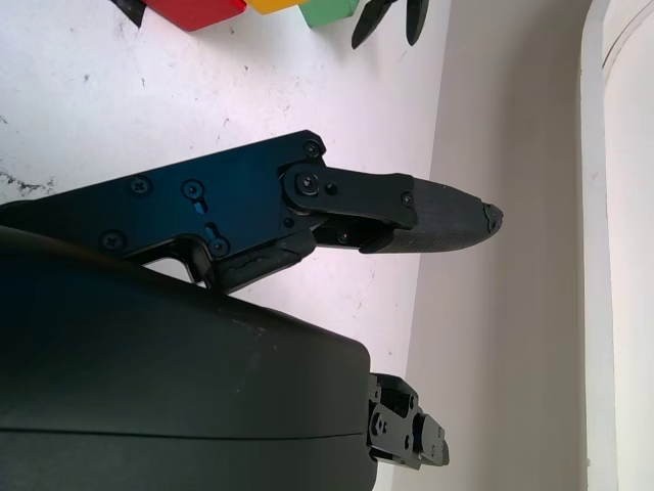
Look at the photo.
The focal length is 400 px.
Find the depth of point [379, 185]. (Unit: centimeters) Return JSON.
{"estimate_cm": 9.8}
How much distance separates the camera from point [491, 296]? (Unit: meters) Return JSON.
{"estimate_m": 0.906}
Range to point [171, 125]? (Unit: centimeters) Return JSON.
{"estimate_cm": 24.0}
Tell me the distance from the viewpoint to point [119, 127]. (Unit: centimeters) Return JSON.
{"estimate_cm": 21.0}
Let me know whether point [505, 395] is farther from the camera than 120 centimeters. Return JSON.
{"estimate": false}
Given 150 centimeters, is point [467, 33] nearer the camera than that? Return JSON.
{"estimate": true}
